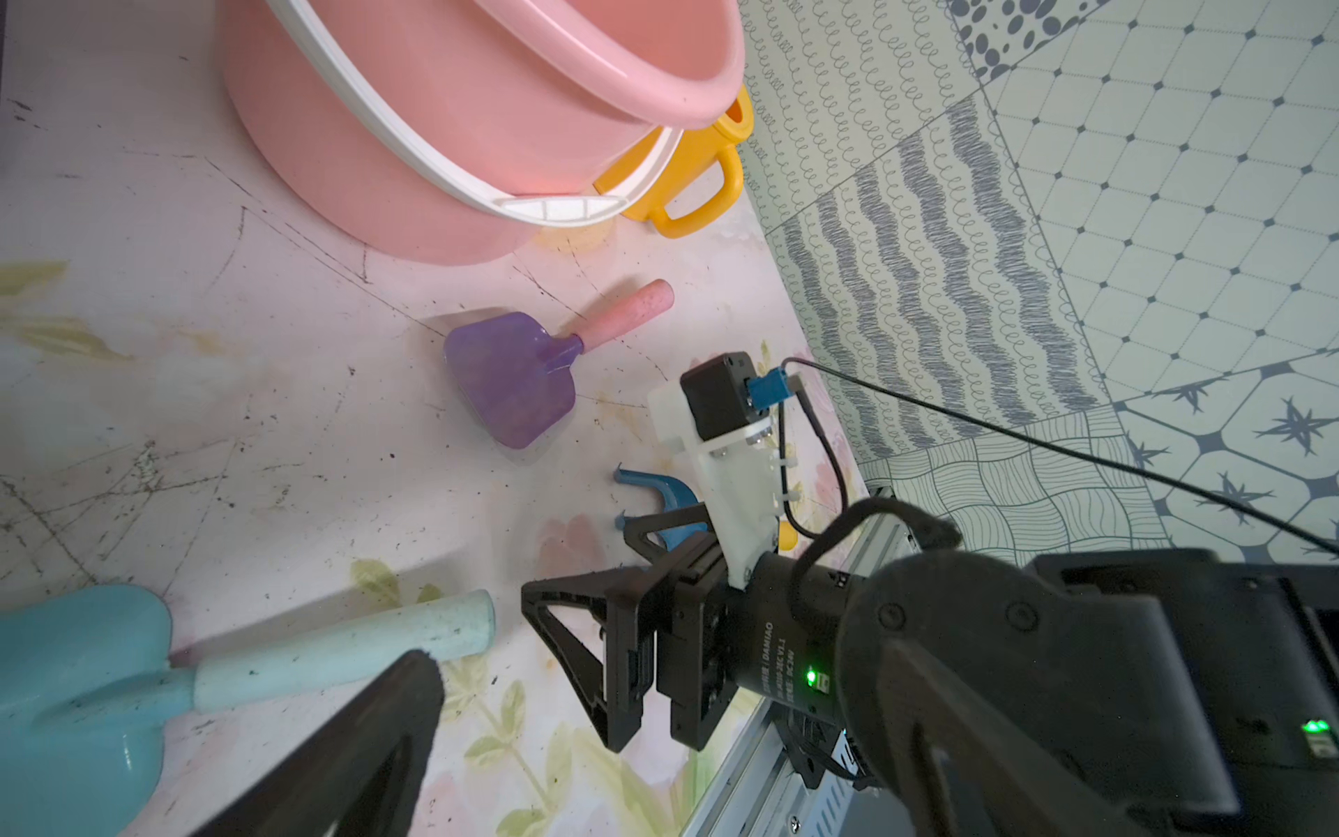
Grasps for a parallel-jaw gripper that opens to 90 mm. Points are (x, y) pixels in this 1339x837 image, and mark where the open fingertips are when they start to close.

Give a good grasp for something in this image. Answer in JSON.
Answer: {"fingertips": [[573, 308], [605, 366]]}

